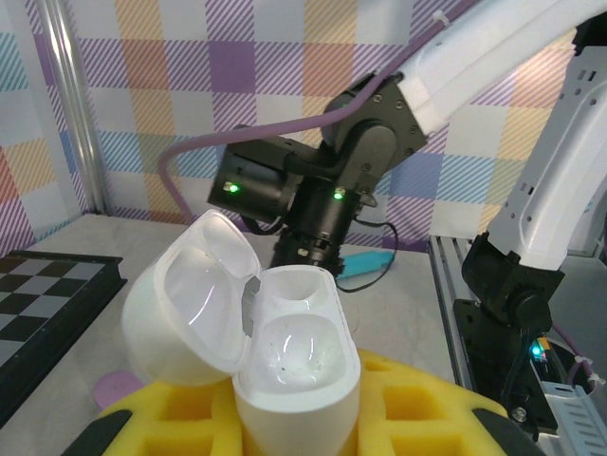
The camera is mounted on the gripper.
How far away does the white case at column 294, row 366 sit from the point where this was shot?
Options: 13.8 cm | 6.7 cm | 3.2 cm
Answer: 6.7 cm
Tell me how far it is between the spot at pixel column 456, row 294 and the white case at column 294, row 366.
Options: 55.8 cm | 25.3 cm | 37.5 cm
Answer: 55.8 cm
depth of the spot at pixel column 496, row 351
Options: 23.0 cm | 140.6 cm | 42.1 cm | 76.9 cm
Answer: 42.1 cm
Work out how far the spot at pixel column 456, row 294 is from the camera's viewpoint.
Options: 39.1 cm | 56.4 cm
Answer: 56.4 cm
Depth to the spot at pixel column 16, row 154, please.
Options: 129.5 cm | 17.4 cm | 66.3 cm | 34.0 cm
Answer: 66.3 cm
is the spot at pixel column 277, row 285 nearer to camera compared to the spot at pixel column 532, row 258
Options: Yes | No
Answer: Yes
